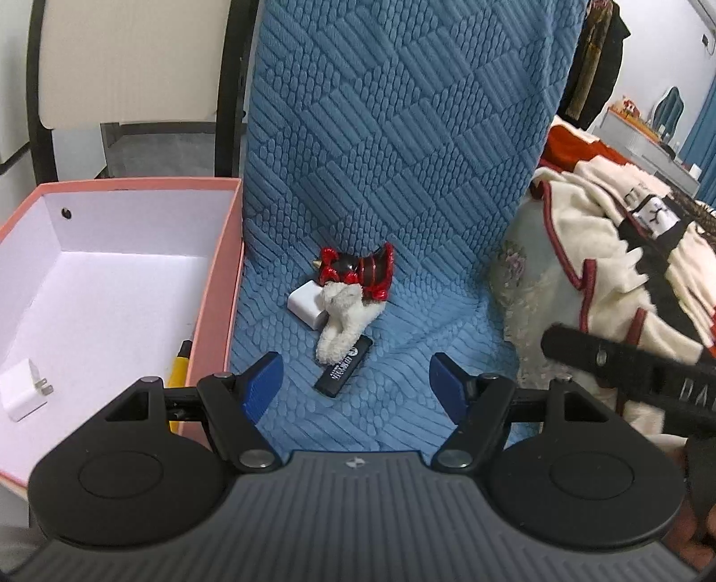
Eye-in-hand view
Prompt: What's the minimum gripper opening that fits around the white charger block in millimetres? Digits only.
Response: 48

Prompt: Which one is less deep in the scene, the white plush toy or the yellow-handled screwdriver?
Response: yellow-handled screwdriver

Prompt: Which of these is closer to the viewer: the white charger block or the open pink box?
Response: open pink box

